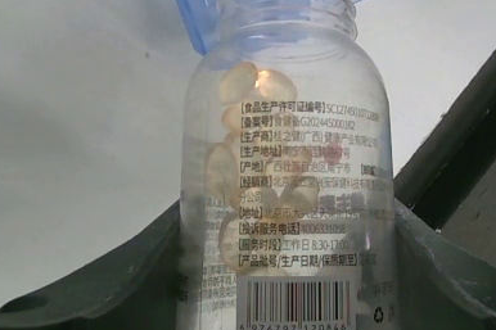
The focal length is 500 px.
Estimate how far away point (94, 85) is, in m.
0.157
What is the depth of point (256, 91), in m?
0.110
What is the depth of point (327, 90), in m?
0.110
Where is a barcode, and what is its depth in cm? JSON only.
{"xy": [275, 306], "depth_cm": 9.8}
